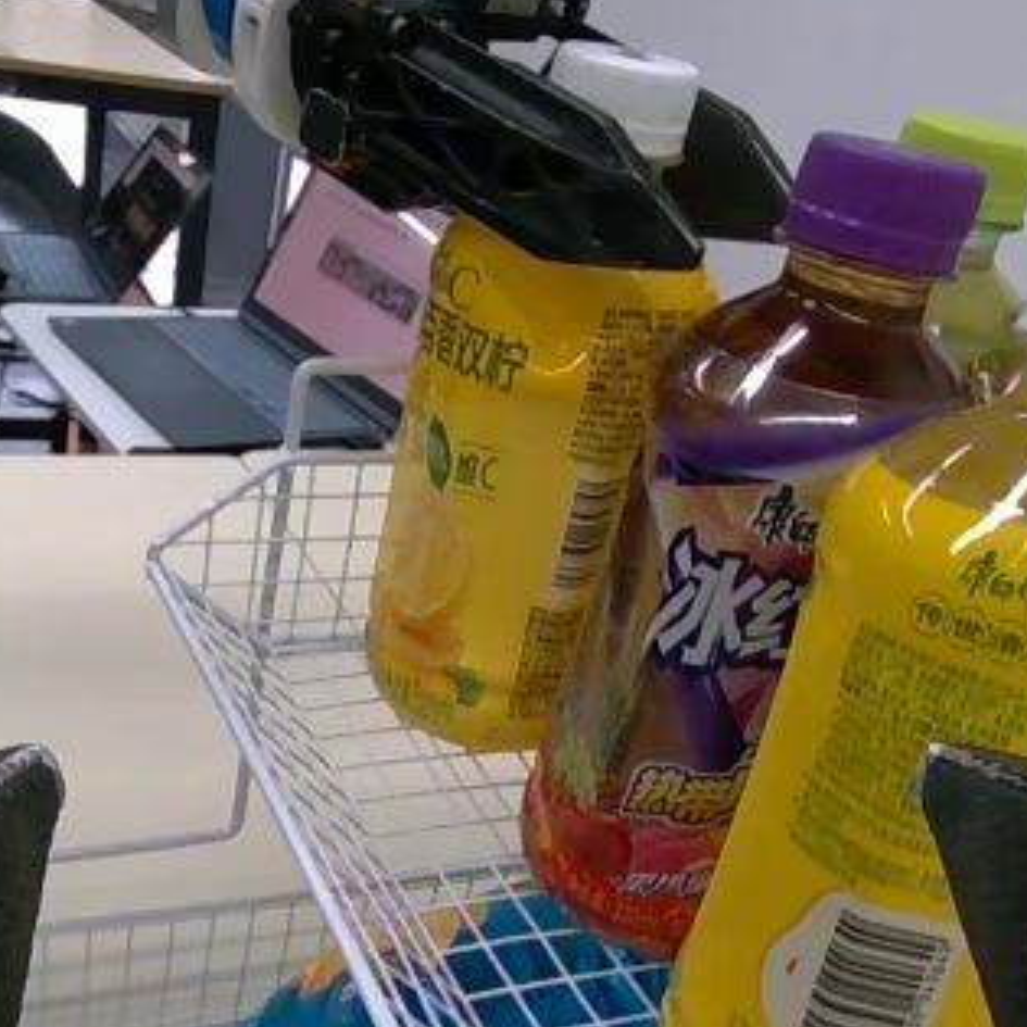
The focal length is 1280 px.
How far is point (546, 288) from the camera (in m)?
0.242
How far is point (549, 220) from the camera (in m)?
0.233
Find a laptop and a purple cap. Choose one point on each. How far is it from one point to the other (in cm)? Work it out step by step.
Laptop: pixel (167, 353), depth ≈ 127.8 cm
Purple cap: pixel (875, 203), depth ≈ 19.0 cm
Difference in the image plane ≈ 39.2 cm
Depth difference = 127.8 - 19.0 = 108.8 cm
Distance = √(difference in the image plane² + depth difference²) = √(39.2² + 108.8²) = 115.6 cm
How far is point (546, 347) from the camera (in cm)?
24.5
